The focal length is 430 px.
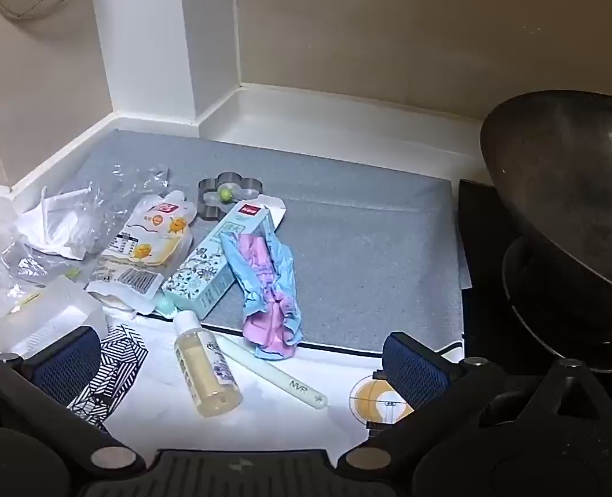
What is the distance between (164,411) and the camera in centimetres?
31.1

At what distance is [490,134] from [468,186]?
178 mm

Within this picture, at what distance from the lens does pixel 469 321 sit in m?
0.384

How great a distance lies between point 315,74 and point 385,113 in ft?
0.406

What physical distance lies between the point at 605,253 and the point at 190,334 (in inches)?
17.08

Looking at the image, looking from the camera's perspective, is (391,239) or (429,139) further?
(429,139)

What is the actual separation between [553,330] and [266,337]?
0.899 feet

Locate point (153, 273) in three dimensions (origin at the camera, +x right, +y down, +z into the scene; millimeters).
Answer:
(-145, 25, 396)

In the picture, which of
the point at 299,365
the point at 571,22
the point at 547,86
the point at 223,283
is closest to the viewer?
the point at 299,365

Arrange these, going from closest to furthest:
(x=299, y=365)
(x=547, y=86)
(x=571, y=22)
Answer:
(x=299, y=365) < (x=571, y=22) < (x=547, y=86)

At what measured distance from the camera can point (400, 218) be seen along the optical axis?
502mm

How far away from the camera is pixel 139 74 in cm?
55.1

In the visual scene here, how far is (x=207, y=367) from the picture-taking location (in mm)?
317

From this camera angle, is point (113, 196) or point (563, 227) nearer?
point (563, 227)

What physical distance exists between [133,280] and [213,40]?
0.379m

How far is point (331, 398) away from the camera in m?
0.329

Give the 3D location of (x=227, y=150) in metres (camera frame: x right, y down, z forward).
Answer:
(-0.105, -0.134, 0.575)

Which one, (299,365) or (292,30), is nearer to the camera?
(299,365)

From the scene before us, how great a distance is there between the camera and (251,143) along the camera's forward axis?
650 mm

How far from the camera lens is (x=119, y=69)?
1.807 ft

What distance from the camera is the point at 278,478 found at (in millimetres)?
54

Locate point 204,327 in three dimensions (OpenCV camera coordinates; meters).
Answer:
(-0.083, 0.066, 0.349)

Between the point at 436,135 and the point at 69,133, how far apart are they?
539 millimetres
